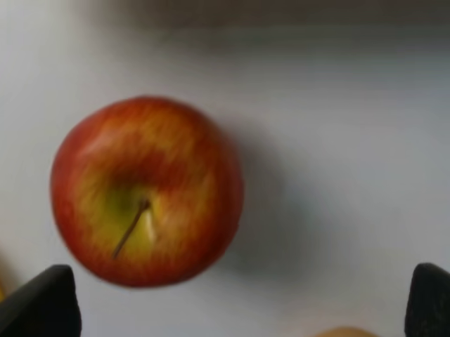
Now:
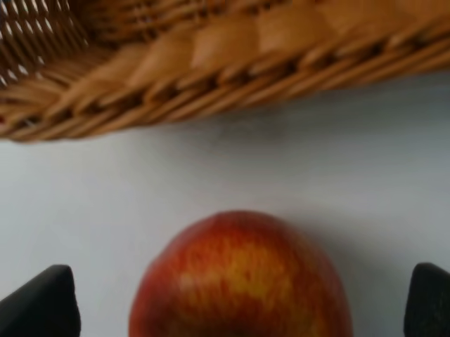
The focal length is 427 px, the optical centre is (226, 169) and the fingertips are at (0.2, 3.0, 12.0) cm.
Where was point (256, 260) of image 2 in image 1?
[168, 122]
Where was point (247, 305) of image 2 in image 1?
[153, 155]
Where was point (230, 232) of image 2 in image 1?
[152, 103]
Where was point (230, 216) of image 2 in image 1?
[156, 94]
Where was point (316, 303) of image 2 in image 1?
[211, 163]
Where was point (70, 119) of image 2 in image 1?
out of view
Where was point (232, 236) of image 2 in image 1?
[153, 105]
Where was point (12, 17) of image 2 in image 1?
out of view
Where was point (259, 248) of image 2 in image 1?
[173, 114]
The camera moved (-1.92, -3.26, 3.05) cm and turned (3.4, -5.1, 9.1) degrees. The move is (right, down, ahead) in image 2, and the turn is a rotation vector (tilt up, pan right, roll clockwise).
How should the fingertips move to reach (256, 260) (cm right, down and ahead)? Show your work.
Match in image 1: (168, 122)
Lens distortion: small
With the camera's turn undone = (168, 122) rotated by (-3.4, 5.1, -9.1) degrees = (202, 154)
Disparity in y = 154 - 260 = -106 px
Pixels from centre = 154 - 169 = -15 px
Depth = (focal length * move down - pixels from centre * move ahead) / disparity = (427 * (-3.26) - (-15) * 3.05) / (-106) = (-1392.02 - (-45.75)) / (-106) = -1346.27 / (-106) = 12.7 cm
Right of the camera = (x - centre x) * depth / focal length = (256 - 226) * 12.7 / 427 = 0.9 cm
Down from the camera = (y - centre y) * depth / focal length = (260 - 169) * 12.7 / 427 = 2.7 cm
From the fingertips = (right, down, depth) - fingertips = (0.9, 2.7, 12.7) - (0.2, 3.0, 12.0) = (0.7, -0.3, 0.7) cm
Between the fingers? maybe
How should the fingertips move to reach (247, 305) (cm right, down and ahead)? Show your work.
Match in image 1: (153, 155)
Lens distortion: small
With the camera's turn undone = (153, 155) rotated by (-3.4, 5.1, -9.1) degrees = (192, 189)
Disparity in y = 189 - 305 = -116 px
Pixels from centre = 189 - 169 = 20 px
Depth = (focal length * move down - pixels from centre * move ahead) / disparity = (427 * (-3.26) - 20 * 3.05) / (-116) = (-1392.02 - 61) / (-116) = -1453.02 / (-116) = 12.5 cm
Right of the camera = (x - centre x) * depth / focal length = (247 - 226) * 12.5 / 427 = 0.6 cm
Down from the camera = (y - centre y) * depth / focal length = (305 - 169) * 12.5 / 427 = 4.0 cm
From the fingertips = (right, down, depth) - fingertips = (0.6, 4.0, 12.5) - (0.2, 3.0, 12.0) = (0.4, 1.0, 0.5) cm
Between the fingers? maybe
